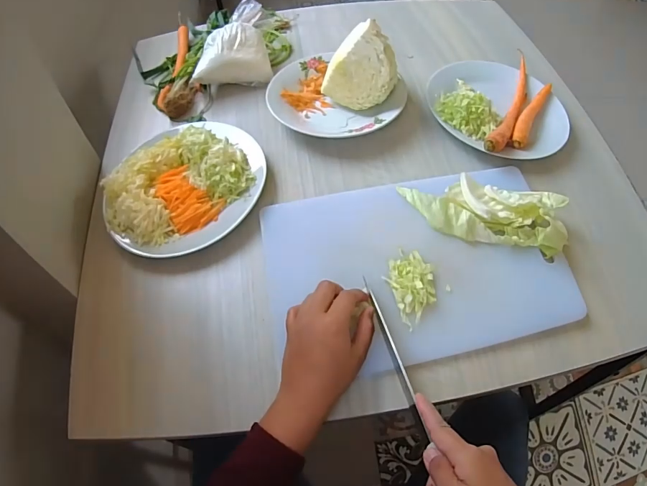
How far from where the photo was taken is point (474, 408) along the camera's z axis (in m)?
0.653

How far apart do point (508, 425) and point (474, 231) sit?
0.342 meters

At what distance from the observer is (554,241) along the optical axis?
464 millimetres

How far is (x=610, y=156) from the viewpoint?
57.1cm

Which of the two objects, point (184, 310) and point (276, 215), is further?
point (276, 215)

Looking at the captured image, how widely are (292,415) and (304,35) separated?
2.259 feet

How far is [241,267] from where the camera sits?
510mm

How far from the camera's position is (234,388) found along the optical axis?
0.434 m

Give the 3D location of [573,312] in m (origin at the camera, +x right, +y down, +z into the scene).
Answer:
(0.289, 0.075, 0.445)

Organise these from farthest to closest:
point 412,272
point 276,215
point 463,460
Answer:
1. point 276,215
2. point 412,272
3. point 463,460

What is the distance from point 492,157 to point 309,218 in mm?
282

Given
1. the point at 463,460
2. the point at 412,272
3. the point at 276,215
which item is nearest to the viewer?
the point at 463,460

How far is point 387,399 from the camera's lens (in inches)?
16.61

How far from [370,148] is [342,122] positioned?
0.189 feet

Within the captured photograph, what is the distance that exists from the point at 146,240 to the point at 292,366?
0.821 ft

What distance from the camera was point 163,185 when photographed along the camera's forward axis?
55.1 cm

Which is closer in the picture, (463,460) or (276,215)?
(463,460)

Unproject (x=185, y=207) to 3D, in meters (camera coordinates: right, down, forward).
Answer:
(-0.171, -0.046, 0.531)

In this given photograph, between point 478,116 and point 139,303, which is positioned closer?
point 139,303

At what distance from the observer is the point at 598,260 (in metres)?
0.483

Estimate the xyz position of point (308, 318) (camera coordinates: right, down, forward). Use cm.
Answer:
(-1.4, 7.1, 41.3)

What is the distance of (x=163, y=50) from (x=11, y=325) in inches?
22.97

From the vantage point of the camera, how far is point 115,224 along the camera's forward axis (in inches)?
20.64
